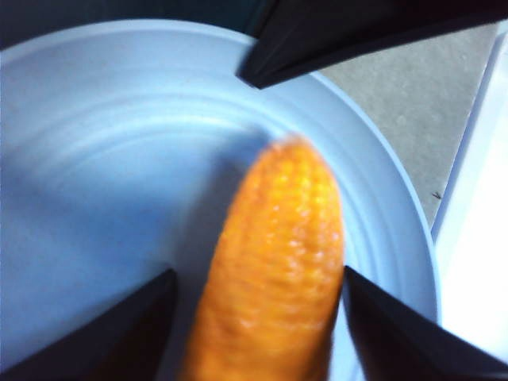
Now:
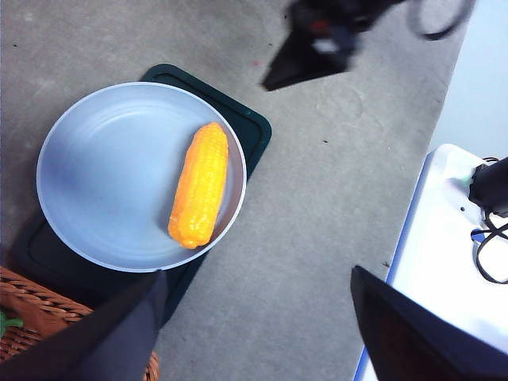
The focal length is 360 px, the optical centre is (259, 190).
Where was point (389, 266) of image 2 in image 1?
[440, 197]
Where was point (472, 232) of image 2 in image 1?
out of view
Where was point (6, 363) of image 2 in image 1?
on the gripper
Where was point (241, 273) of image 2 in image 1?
hidden
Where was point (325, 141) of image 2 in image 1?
hidden
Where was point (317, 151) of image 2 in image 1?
hidden
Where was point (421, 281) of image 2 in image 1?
[480, 217]
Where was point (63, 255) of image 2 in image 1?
out of view
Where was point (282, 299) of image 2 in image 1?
hidden
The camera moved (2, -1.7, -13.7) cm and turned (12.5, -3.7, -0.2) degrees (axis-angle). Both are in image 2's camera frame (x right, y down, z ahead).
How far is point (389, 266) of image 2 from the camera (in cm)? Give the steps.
Same point in image 1: (440, 197)
Lens distortion: small
Corrected for the turn = (440, 197) rotated by (-12.5, 3.7, 0.2) degrees = (476, 280)
Parallax in x = 476 - 389 = 87 px
Pixels from centre = 476 - 259 = 217 px
Depth = (focal length × move right - pixels from centre × move ahead) / parallax = (360 × 2 - 217 × (-13.7)) / 87 = (720 - (-2972.9)) / 87 = 3692.9 / 87 = 42.4 cm
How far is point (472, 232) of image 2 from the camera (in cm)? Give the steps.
Same point in image 1: out of view, so can't triangulate
Depth by eye ≈ 45.1 cm
